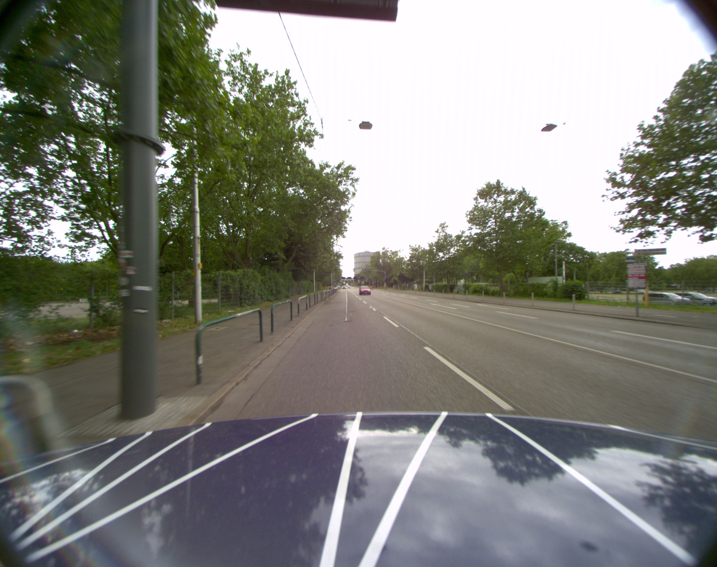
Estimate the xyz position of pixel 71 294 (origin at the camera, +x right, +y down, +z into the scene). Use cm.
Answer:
(-920, 26, 802)

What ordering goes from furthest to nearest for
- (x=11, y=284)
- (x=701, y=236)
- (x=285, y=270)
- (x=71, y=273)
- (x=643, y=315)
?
(x=285, y=270), (x=643, y=315), (x=701, y=236), (x=71, y=273), (x=11, y=284)

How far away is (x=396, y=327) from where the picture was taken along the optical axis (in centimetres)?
972

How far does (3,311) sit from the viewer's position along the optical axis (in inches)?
256

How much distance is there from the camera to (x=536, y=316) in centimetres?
1301

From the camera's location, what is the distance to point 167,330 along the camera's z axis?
9.45 meters

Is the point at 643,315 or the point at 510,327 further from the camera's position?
the point at 643,315

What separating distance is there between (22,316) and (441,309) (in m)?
17.1

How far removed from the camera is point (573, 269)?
3835cm

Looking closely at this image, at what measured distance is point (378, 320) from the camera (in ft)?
38.0

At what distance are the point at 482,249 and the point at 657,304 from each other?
54.7ft

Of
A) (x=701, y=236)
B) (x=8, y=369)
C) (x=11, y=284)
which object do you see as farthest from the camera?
(x=701, y=236)

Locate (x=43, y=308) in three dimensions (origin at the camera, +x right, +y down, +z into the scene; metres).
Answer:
(-9.25, 0.66, 7.37)

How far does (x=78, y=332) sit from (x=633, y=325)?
20.7m

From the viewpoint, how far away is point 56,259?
48.9 feet

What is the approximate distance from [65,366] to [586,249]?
5589cm

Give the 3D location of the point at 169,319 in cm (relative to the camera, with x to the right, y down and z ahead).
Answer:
(-896, 158, 1187)

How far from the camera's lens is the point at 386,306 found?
19050 mm

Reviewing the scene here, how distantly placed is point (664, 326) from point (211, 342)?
1635 centimetres

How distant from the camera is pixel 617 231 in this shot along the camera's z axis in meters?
12.9

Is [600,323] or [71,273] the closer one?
[71,273]

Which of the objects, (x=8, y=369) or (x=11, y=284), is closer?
(x=8, y=369)

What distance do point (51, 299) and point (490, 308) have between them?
69.1ft
